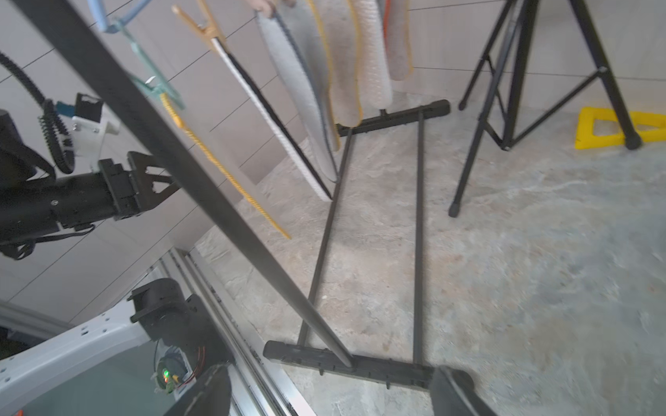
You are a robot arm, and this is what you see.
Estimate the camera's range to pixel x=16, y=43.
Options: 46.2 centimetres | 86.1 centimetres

46.2 centimetres

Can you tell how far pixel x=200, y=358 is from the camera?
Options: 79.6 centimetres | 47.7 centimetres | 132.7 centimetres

47.7 centimetres

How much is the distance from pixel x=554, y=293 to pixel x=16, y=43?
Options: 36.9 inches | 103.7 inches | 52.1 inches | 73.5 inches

36.9 inches

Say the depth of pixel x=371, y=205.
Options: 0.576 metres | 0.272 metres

0.576 metres

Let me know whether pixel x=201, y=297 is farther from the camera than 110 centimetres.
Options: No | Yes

No

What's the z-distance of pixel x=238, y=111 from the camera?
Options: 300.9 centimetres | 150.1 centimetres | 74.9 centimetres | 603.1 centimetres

74.9 centimetres

